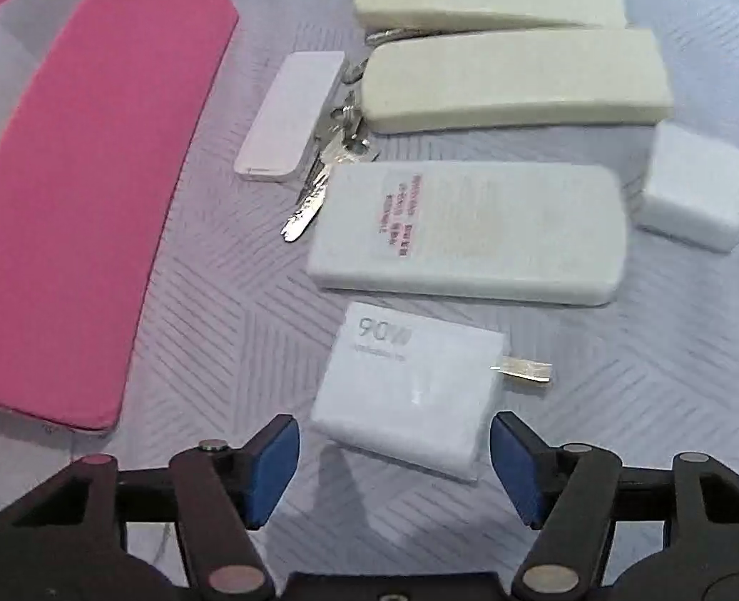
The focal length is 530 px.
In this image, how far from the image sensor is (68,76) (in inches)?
7.69

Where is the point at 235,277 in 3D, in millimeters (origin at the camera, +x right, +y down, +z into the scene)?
(-62, -11, 241)

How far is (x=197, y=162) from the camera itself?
10.98 inches

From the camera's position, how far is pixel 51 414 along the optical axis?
0.196m

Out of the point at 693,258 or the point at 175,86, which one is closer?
the point at 693,258

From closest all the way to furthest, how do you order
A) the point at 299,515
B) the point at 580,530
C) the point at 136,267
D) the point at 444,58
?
the point at 580,530 < the point at 299,515 < the point at 444,58 < the point at 136,267

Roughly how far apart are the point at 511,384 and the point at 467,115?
11.3cm

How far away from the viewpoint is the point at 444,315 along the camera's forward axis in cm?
20.2

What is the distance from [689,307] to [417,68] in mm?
154

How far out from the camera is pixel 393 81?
0.746 feet

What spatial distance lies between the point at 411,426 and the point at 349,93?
175mm

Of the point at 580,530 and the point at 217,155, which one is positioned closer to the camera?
the point at 580,530

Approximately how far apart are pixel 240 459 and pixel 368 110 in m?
0.173

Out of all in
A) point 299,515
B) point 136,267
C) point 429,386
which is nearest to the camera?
point 429,386

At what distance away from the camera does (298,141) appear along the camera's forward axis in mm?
253

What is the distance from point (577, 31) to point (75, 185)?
0.239 meters

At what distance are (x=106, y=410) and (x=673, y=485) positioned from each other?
0.235 m

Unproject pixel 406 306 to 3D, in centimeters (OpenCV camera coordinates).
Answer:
(1.4, 0.2, 20.8)

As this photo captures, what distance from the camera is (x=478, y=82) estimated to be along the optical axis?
214mm

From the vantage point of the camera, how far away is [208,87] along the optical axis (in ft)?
0.981

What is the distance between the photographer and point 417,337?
17.5 centimetres

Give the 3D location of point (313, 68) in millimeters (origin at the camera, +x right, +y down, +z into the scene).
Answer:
(-31, -126, 271)

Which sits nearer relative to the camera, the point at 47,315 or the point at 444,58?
the point at 47,315
